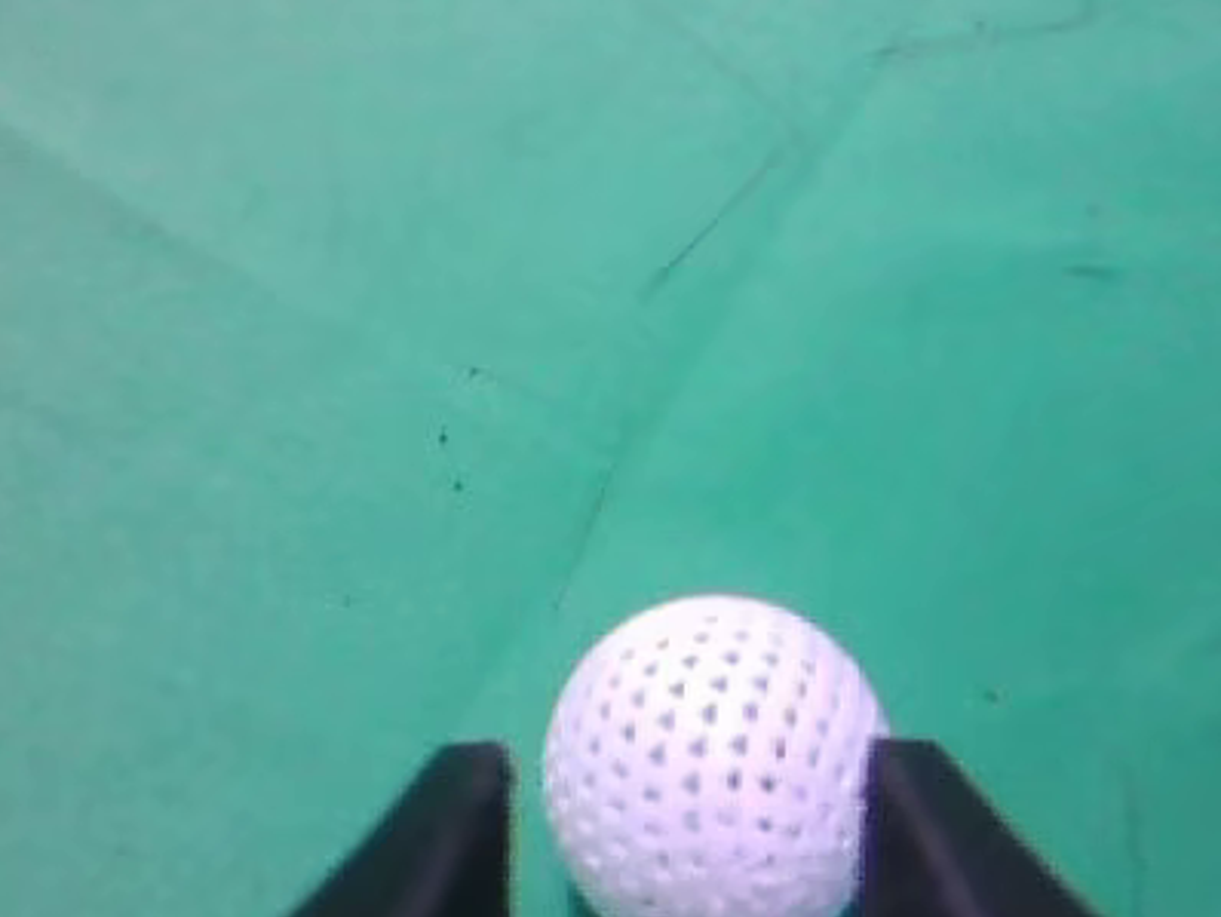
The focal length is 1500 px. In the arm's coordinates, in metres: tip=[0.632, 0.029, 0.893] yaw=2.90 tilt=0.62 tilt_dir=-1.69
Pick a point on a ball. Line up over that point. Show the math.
Ball: at (713, 734)
Where the gripper would land: (719, 853)
Gap right in the picture ≈ -0.001 m
Gap up in the picture ≈ 0.012 m
Picture right, in the arm's axes = (cos(yaw), sin(yaw)) = (cos(2.90), sin(2.90)) = (-0.971, 0.239)
Picture up, in the arm's axes = (-sin(yaw), cos(yaw)) = (-0.239, -0.971)
Move = gap right * picture right + gap up * picture up = -0.001 * (-0.971, 0.239) + 0.012 * (-0.239, -0.971) = (-0.002, -0.012) m
Goal = tip + move = (0.632, 0.029) + (-0.002, -0.012) = (0.630, 0.017) m
Distance to move = sqrt((-0.002)^2 + (-0.012)^2) = 0.012 m
Lined up before moving (within 0.02 m)? 0.012 < 0.02, so yes
